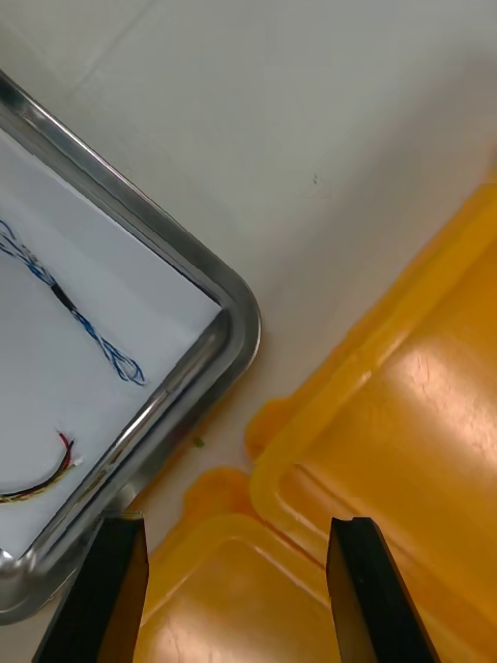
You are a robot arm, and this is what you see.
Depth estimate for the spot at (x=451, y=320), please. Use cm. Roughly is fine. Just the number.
27
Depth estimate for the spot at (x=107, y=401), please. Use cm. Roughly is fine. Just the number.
25
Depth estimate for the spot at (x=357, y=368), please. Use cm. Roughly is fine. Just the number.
20
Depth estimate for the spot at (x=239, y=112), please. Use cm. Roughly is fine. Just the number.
24
